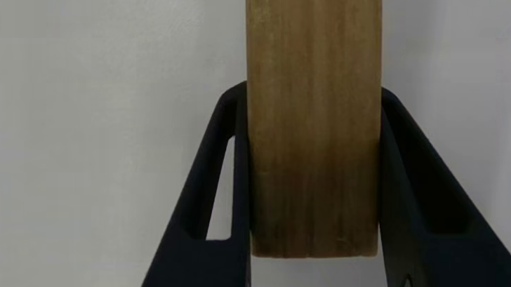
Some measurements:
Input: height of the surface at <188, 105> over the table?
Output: 0.0 centimeters
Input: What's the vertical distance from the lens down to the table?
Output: 14.7 centimeters
